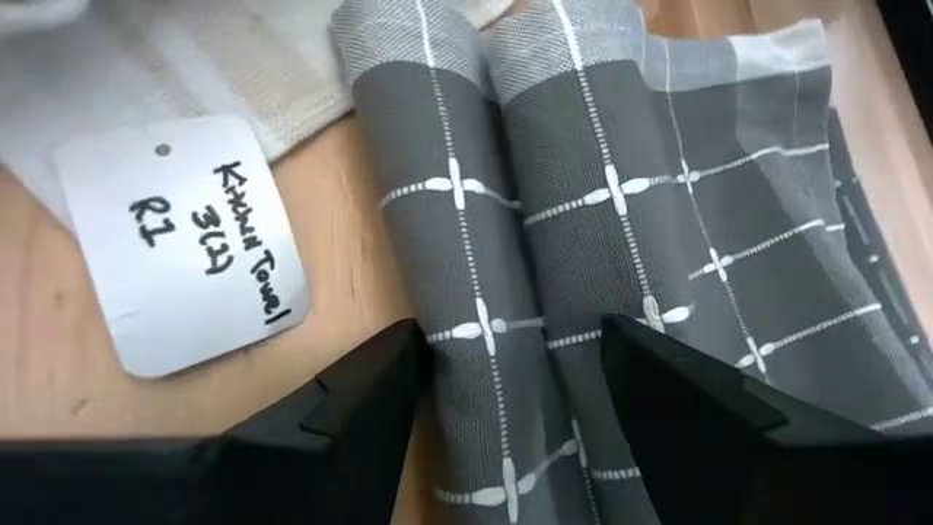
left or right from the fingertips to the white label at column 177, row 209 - left
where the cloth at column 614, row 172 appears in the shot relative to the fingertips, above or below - above
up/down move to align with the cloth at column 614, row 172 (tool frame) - up 37 mm
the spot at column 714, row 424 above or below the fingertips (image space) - below
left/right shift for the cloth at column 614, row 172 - right 22 mm
